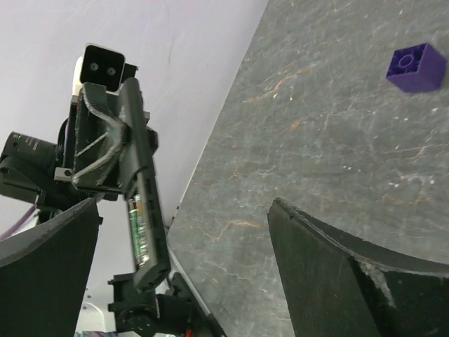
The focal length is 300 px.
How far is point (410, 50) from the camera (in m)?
0.30
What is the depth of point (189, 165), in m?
0.81
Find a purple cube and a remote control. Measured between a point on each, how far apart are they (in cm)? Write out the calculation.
Purple cube: pixel (417, 67), depth ≈ 29.4 cm
Remote control: pixel (139, 190), depth ≈ 17.4 cm
Difference across the image ≈ 27.6 cm
Depth difference = 29.4 - 17.4 = 12.0 cm
Straight-line distance = √(difference across the image² + depth difference²) = √(27.6² + 12.0²) = 30.1 cm
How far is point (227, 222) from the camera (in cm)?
54.5
